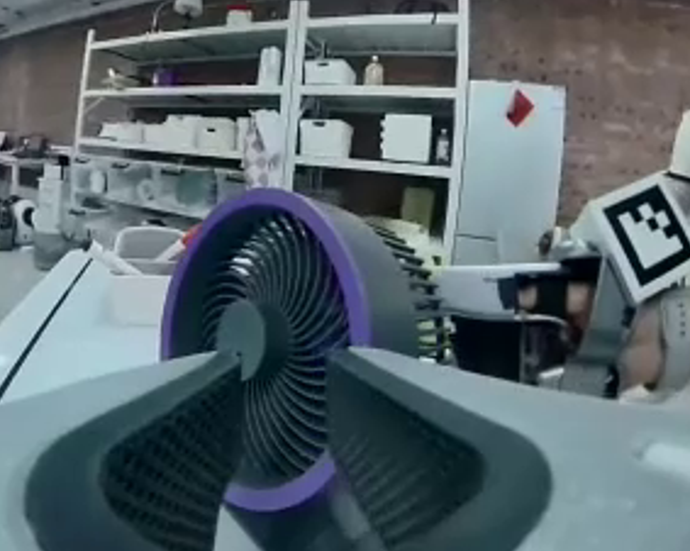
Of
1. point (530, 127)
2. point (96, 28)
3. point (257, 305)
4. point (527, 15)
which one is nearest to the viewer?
point (257, 305)

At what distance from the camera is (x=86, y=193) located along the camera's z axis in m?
2.44

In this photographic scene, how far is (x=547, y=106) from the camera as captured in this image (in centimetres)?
172.5

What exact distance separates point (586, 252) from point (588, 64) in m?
2.84

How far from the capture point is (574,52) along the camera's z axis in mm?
2110

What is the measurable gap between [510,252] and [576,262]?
160.7 centimetres

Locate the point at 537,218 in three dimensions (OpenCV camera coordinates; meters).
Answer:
(1.032, -0.263, 1.896)

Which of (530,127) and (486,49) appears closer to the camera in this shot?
(530,127)

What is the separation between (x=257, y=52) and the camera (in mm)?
2374

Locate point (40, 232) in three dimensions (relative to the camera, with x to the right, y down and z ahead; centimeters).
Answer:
(-220.4, -18.8, 216.7)

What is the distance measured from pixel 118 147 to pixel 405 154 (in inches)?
82.58

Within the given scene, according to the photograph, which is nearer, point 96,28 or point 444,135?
point 444,135

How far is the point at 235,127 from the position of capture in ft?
6.99

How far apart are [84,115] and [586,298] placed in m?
3.64

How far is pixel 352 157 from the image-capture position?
2566mm

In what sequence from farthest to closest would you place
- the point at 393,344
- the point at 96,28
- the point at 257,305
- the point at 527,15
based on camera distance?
the point at 96,28
the point at 527,15
the point at 257,305
the point at 393,344

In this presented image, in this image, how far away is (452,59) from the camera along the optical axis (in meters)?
2.24

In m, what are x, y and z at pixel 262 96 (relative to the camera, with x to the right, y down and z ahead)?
(-0.529, -1.156, 2.158)

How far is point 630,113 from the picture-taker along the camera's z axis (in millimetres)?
2156

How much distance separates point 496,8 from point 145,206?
2912 millimetres

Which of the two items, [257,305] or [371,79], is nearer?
[257,305]

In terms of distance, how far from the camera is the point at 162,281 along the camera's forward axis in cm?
39.1

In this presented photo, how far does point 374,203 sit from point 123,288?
2339 millimetres
